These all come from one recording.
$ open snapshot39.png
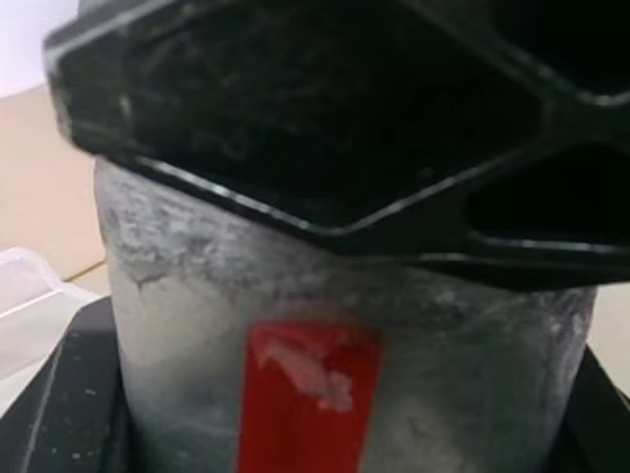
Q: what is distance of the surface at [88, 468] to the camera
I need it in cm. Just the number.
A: 6.0
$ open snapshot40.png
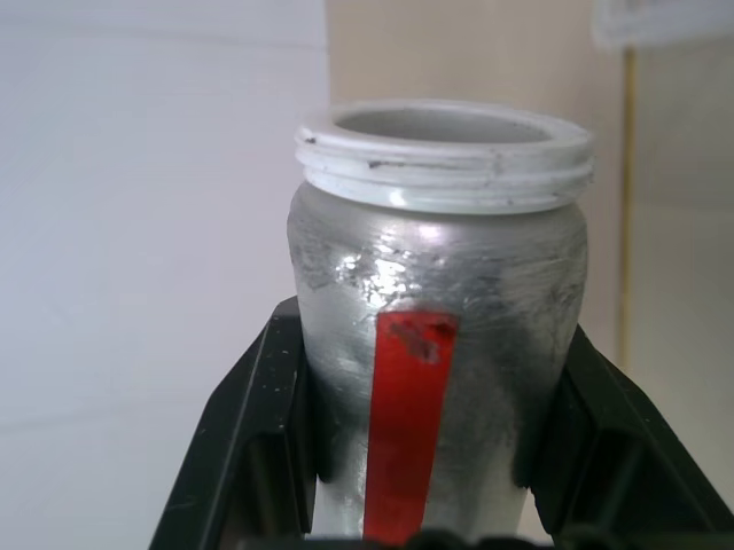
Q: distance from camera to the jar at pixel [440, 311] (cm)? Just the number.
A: 5.6
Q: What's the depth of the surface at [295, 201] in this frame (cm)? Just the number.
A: 6.5
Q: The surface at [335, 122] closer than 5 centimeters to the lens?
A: No.
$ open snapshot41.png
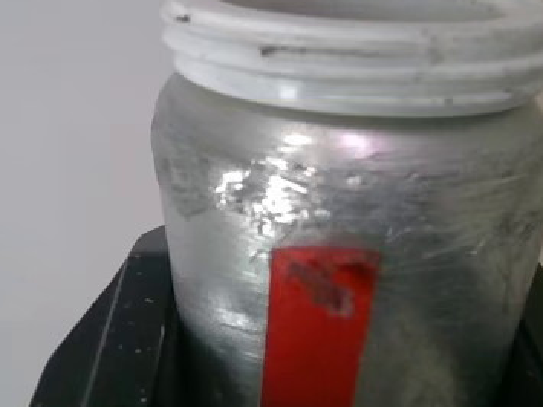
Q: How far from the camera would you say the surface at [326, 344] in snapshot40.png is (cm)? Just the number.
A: 6.3
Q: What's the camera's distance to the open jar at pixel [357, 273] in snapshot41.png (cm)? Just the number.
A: 5.6
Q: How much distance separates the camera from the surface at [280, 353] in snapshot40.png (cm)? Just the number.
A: 6.9
